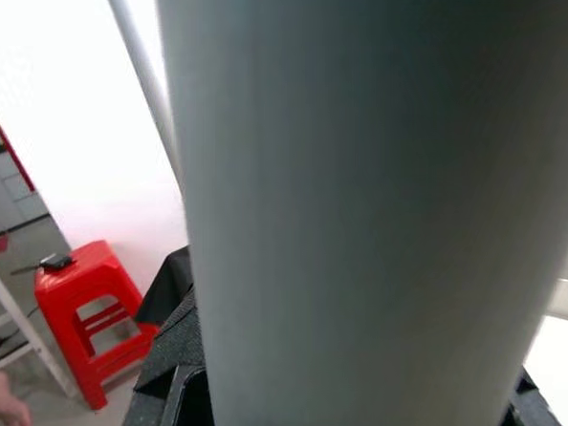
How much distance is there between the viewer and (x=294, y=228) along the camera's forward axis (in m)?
0.045

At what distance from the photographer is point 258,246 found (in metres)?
0.048

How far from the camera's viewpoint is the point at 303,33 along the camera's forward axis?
3.7 centimetres

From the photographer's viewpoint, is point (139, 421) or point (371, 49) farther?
point (139, 421)

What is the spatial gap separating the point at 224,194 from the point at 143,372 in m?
0.037

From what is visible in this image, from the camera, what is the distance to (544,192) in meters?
0.043

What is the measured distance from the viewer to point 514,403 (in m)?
0.062

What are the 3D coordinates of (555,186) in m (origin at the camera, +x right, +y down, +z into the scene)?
(0.030, -0.003, 0.043)

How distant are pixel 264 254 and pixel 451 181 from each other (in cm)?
2.3

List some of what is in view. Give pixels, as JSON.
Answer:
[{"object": "red stool", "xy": [81, 309]}]

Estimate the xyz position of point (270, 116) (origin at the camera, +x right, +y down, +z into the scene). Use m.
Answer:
(-0.001, -0.010, 0.041)

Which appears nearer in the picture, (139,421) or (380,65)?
(380,65)

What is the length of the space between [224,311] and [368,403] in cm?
2.4

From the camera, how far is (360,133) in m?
0.039

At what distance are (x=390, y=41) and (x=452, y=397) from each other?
0.048 meters

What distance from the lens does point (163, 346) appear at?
2.71 inches

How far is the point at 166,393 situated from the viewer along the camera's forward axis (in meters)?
0.062
